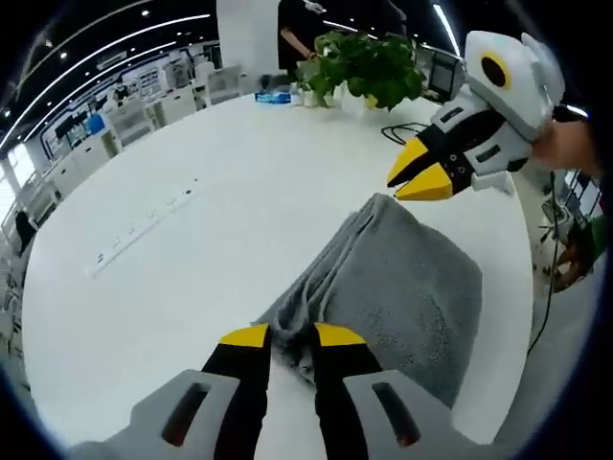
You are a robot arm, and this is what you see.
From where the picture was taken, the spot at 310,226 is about 0.249 m away.
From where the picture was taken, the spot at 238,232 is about 0.244 m away.
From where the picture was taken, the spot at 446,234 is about 0.241 m away.
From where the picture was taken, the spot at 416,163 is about 0.141 m away.
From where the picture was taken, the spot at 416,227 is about 0.192 m away.
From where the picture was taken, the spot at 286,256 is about 0.221 m away.
